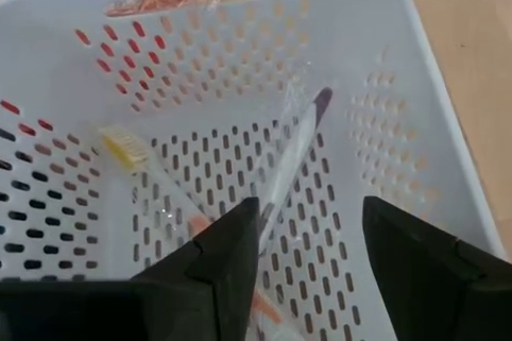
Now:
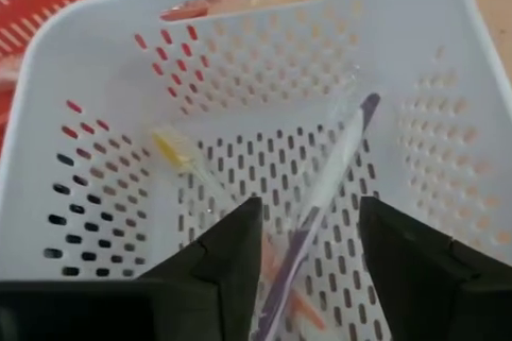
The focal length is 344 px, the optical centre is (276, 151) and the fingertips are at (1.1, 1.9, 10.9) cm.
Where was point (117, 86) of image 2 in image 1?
[59, 84]
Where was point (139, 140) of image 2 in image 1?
[87, 139]
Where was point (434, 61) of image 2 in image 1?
[379, 60]
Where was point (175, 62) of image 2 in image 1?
[122, 58]
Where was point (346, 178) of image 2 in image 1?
[301, 173]
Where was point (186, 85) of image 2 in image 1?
[136, 82]
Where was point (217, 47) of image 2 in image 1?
[166, 43]
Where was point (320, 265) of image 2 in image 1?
[276, 259]
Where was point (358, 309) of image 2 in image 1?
[313, 300]
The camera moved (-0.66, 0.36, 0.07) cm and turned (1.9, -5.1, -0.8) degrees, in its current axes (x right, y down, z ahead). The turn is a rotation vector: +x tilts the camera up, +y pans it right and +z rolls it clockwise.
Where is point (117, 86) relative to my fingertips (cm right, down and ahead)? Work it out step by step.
Match in image 1: (59, 84)
Lens distortion: small
Without the rotation = (59, 84) rotated by (-1.9, 5.1, 0.8) degrees = (102, 96)
Parallax in x = 102 - 117 = -15 px
Pixels from centre = 102 - 276 = -174 px
Depth = (focal length * move right - pixels from centre * move ahead) / parallax = (344 * (-0.66) - (-174) * 0.07) / (-15) = (-227.04 - (-12.18)) / (-15) = -214.86 / (-15) = 14.3 cm
Right of the camera = (x - centre x) * depth / focal length = (117 - 276) * 14.3 / 344 = -6.6 cm
Down from the camera = (y - centre y) * depth / focal length = (86 - 151) * 14.3 / 344 = -2.7 cm
Offset = (right, down, depth) - fingertips = (-6.6, -2.7, 14.3) - (1.1, 1.9, 10.9) = (-7.7, -4.6, 3.4) cm
Would closing now pinch that exact spot? no
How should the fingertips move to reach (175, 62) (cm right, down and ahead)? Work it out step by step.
Match in image 1: (122, 58)
Lens distortion: small
Without the rotation = (122, 58) rotated by (-1.9, 5.1, 0.8) degrees = (160, 71)
Parallax in x = 160 - 175 = -15 px
Pixels from centre = 160 - 276 = -116 px
Depth = (focal length * move right - pixels from centre * move ahead) / parallax = (344 * (-0.66) - (-116) * 0.07) / (-15) = (-227.04 - (-8.12)) / (-15) = -218.92 / (-15) = 14.6 cm
Right of the camera = (x - centre x) * depth / focal length = (175 - 276) * 14.6 / 344 = -4.3 cm
Down from the camera = (y - centre y) * depth / focal length = (62 - 151) * 14.6 / 344 = -3.8 cm
Offset = (right, down, depth) - fingertips = (-4.3, -3.8, 14.6) - (1.1, 1.9, 10.9) = (-5.4, -5.7, 3.7) cm
Would closing now pinch that exact spot? no
